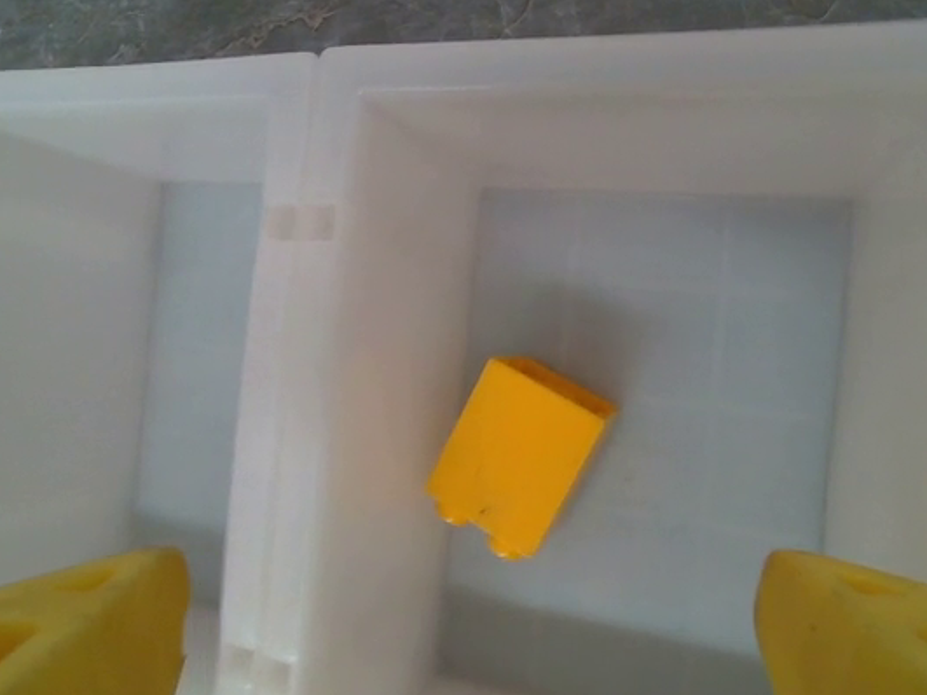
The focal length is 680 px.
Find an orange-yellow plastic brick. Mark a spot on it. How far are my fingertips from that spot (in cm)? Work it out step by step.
Where the fingertips would meet: at (476, 583), depth ≈ 9.3 cm
Orange-yellow plastic brick: at (529, 426), depth ≈ 16.2 cm
Ahead = object depth − fingertip depth = 16.2 − 9.3 = 6.9 cm
Right of the fingertips ≈ 1.3 cm
Down from the fingertips ≈ -1.1 cm
Total distance = √(ahead² + right² + down²) = √(6.9² + 1.3² + (-1.1)²) = 7.1 cm
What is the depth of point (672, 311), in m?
0.183
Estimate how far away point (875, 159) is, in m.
0.131
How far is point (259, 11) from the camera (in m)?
0.236
